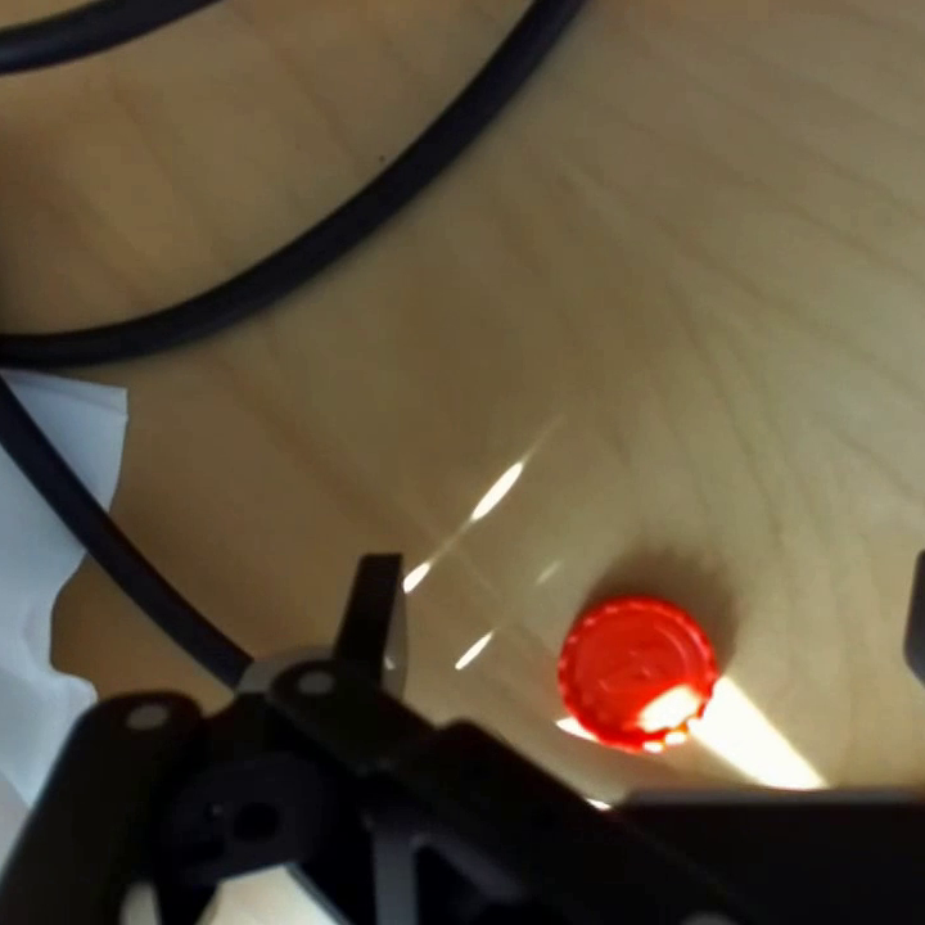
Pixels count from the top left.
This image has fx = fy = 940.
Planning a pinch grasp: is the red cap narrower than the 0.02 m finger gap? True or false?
False.
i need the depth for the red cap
0.187 m.
